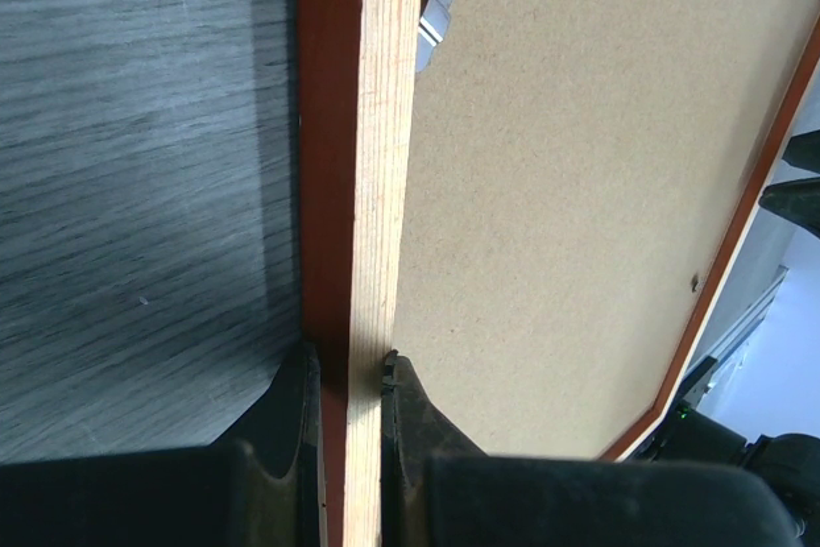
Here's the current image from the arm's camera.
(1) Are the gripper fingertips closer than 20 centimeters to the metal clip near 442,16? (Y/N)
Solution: Y
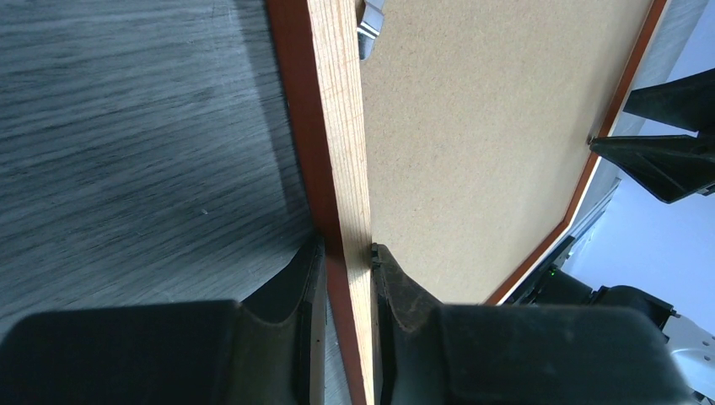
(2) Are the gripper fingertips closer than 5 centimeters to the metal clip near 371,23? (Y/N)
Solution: N
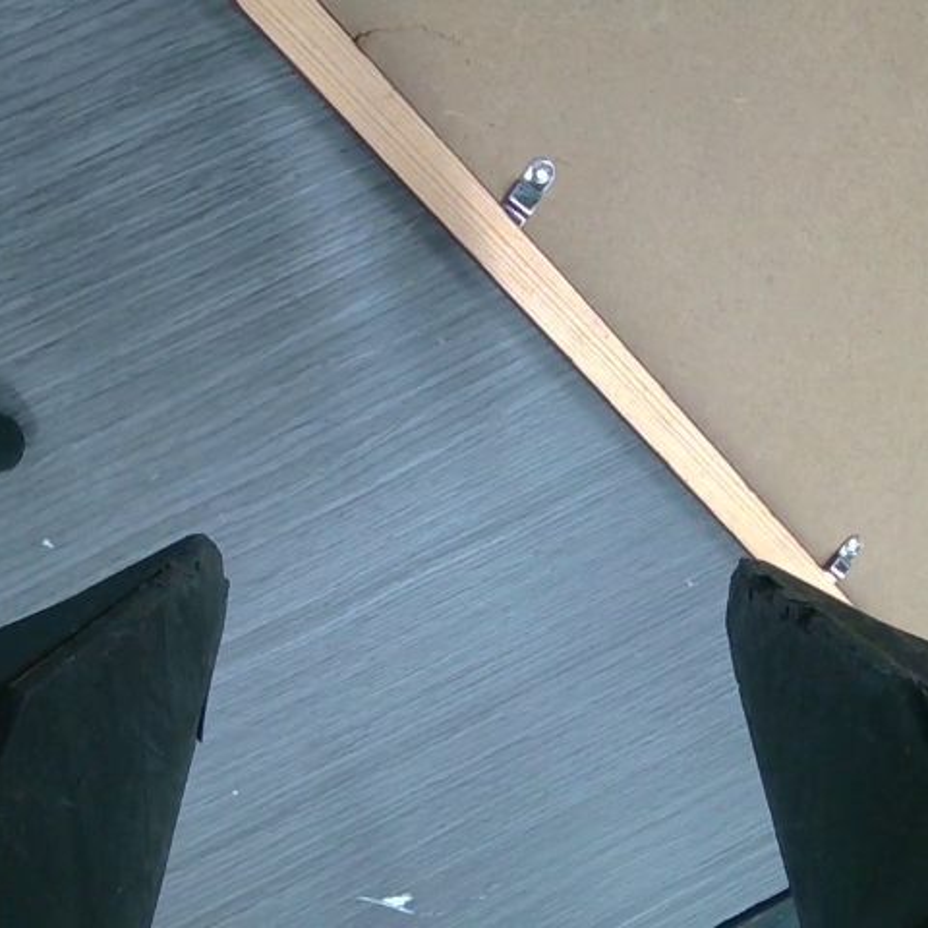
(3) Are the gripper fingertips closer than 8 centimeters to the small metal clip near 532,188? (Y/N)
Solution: N
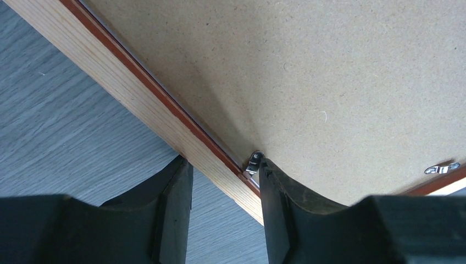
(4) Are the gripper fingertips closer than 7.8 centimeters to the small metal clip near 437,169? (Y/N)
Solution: N
